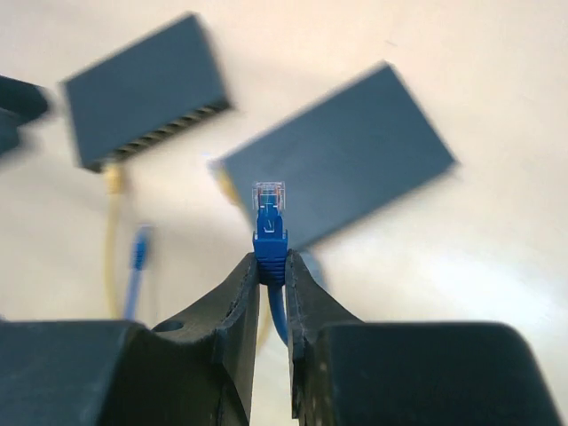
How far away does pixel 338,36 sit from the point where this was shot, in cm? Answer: Approx. 32.1 cm.
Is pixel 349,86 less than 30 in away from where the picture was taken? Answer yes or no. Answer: Yes.
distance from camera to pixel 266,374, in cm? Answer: Approx. 28.2 cm.
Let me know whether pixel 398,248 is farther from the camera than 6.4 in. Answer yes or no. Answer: Yes.
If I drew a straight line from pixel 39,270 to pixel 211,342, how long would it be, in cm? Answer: Approx. 38.1 cm.
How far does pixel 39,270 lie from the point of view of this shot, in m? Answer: Approx. 0.351 m.
